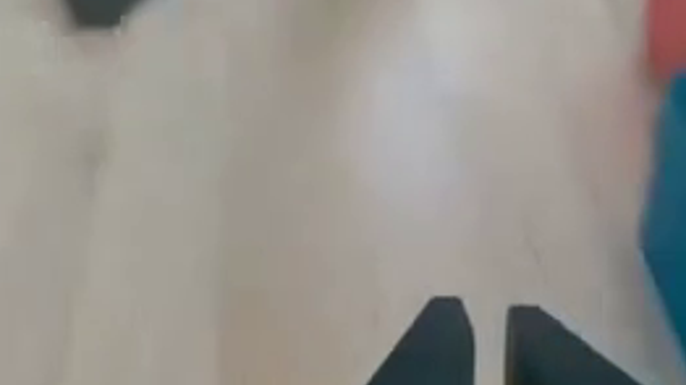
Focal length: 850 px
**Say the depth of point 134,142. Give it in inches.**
13.7in

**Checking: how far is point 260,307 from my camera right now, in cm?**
29.0cm

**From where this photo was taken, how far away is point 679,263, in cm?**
27.2cm

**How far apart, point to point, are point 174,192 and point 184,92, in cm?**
6.0cm

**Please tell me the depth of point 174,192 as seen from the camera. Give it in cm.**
32.8cm

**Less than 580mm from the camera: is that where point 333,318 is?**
yes

